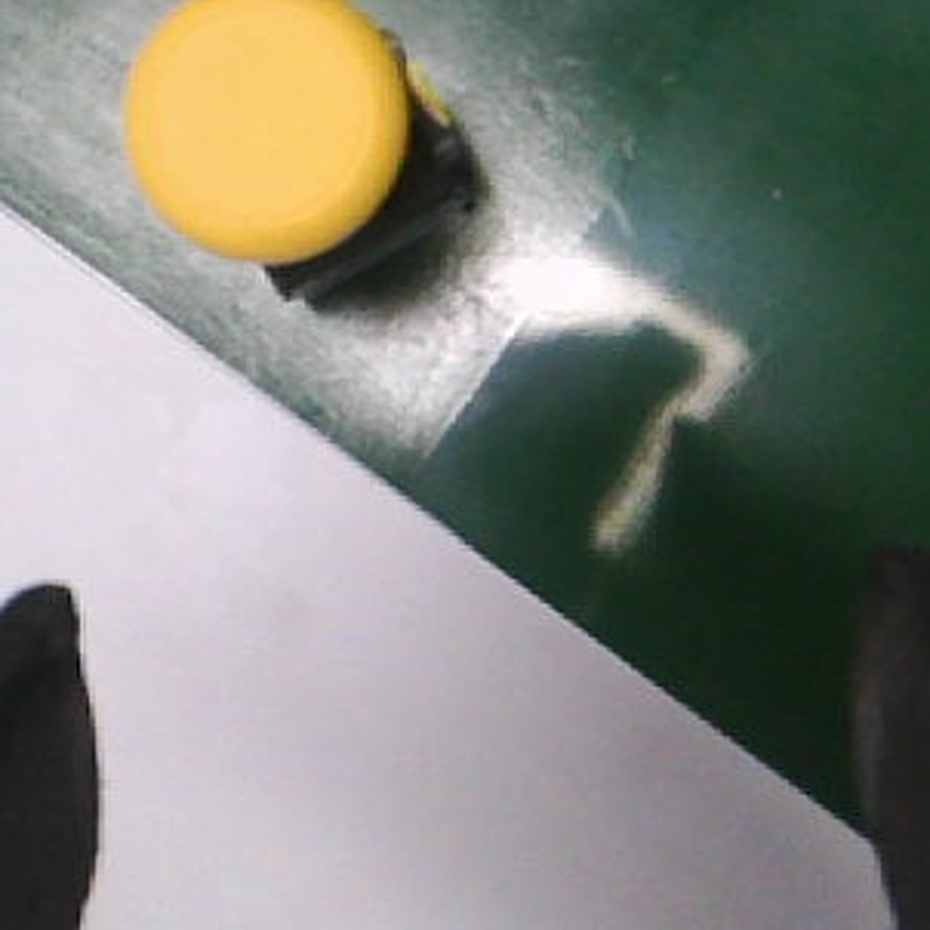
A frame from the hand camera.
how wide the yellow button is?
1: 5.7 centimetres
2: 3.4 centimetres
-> 2
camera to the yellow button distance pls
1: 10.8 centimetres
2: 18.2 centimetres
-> 2
